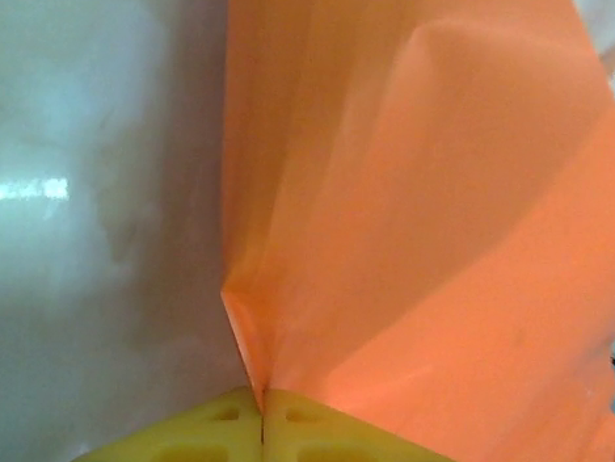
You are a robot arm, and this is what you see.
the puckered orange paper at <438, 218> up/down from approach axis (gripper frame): 0.007 m up
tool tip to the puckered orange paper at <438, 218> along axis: 0.068 m
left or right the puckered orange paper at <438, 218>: right
